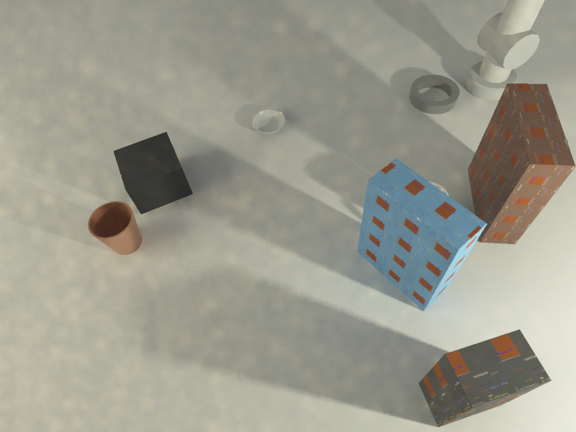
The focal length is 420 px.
Q1. How far from the camera would you say the cup at pixel [114, 224] is? Use m. A rough figure will do. Tell me briefly.
A1. About 0.82 meters from the camera.

Q2. How far does the camera sit from the point at [104, 221]? Use m. A rough figure will do. Tell me briefly.
A2. Roughly 0.80 meters.

Q3. The box at pixel [518, 163] is how far from the camera? Use m. A rough figure will do. Tell me briefly.
A3. Roughly 0.63 meters.

